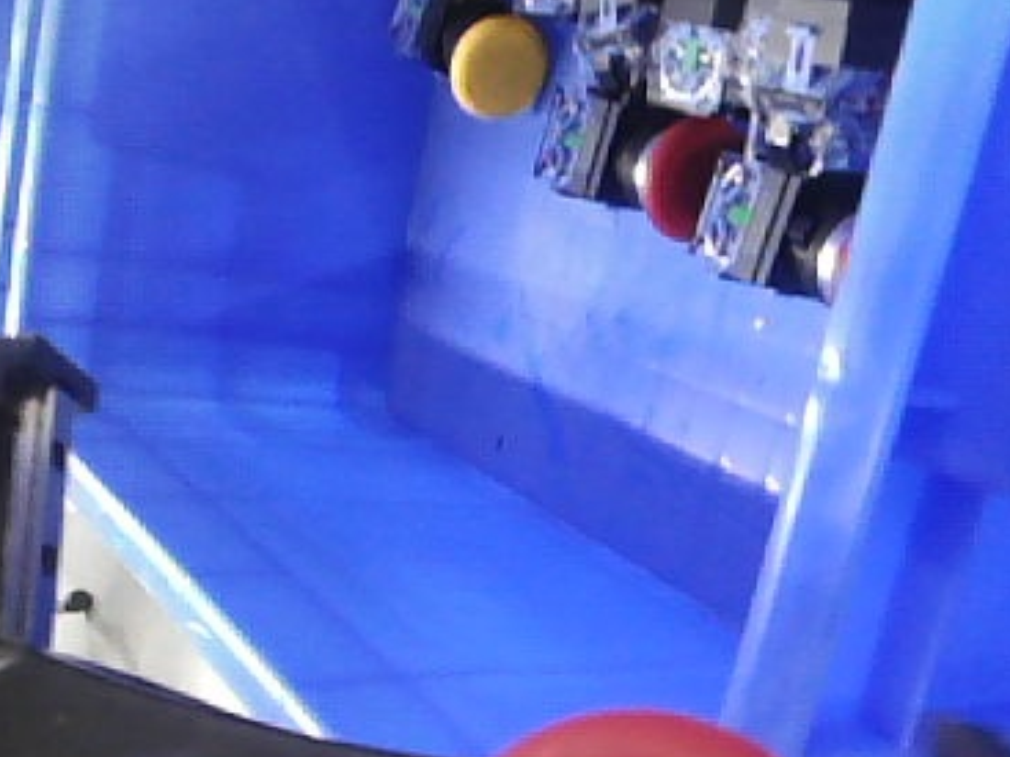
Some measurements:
(1) Compute the depth of the yellow button seen at (502, 53) in camera coordinates. Answer in a sentence.
Solution: The yellow button seen at (502, 53) has a depth from the camera of 50.5 cm.
(2) Judging by the image, how wide do you think the yellow button seen at (502, 53) is? Answer in a sentence.
Solution: The yellow button seen at (502, 53) is approximately 3.7 cm in width.
(3) Estimate how far from the lens the blue bin seen at (471, 472) is. Answer in a sentence.
Solution: The blue bin seen at (471, 472) is at a depth of 54.7 cm.
